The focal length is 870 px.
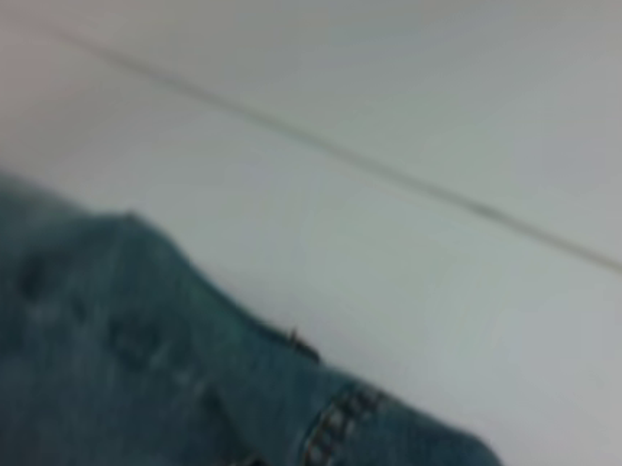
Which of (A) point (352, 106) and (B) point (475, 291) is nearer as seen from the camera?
(B) point (475, 291)

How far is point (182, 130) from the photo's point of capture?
47.1cm

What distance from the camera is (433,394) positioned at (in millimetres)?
325

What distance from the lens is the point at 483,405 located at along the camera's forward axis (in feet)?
1.052

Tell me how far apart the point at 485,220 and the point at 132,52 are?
0.255m

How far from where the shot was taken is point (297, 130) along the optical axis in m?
0.466

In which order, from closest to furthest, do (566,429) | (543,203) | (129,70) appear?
(566,429) → (543,203) → (129,70)

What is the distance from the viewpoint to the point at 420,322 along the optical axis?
35.5 cm

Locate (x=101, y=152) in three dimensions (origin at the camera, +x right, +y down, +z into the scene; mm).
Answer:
(-108, -41, 458)

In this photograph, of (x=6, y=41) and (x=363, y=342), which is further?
(x=6, y=41)

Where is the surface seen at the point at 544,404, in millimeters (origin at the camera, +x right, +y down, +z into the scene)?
(86, 63, 320)

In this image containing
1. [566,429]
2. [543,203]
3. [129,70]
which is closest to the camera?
[566,429]

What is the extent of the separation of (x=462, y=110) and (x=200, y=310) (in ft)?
0.724

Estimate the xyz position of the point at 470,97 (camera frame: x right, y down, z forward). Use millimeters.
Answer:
(89, -75, 485)

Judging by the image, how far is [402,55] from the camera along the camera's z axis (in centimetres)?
52.4

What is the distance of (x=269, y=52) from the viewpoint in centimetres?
53.4

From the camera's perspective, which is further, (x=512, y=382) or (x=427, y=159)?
(x=427, y=159)

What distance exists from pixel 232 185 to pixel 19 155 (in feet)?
0.378

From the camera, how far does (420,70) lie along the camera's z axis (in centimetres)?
51.1

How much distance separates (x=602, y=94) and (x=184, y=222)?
9.49 inches

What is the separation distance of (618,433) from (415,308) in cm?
9.3

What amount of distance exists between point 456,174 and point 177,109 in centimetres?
16.1

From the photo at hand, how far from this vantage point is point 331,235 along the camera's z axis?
1.310 feet
